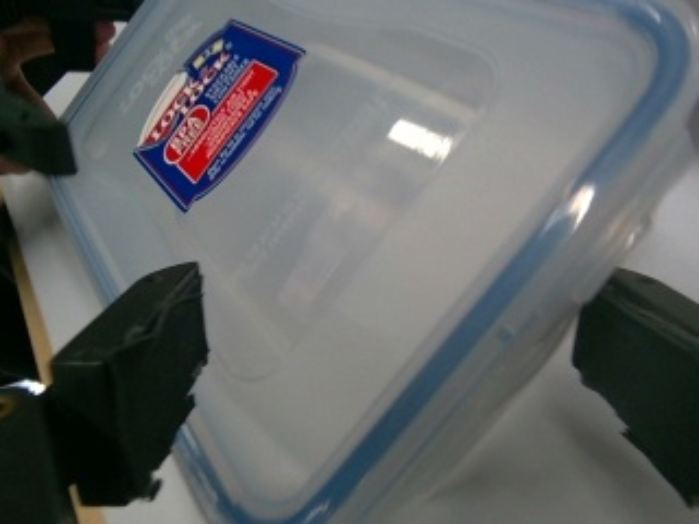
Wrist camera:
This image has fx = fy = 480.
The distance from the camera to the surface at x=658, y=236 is 13.2 cm.
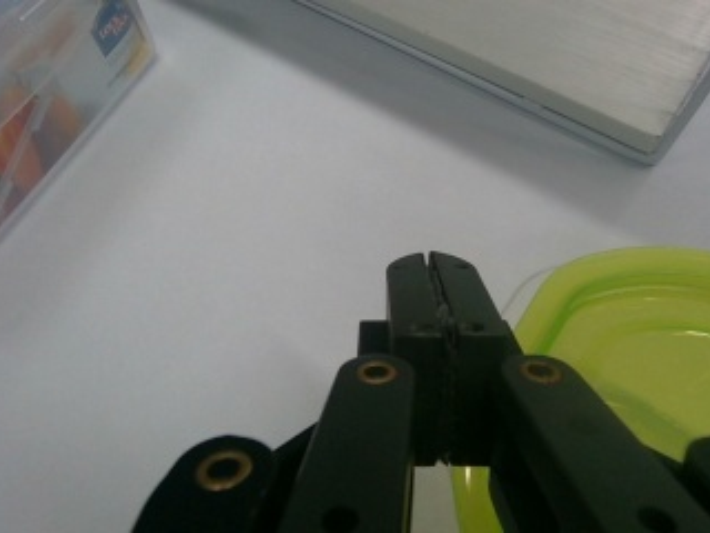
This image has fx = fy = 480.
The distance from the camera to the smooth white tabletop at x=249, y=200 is 20.4 cm.
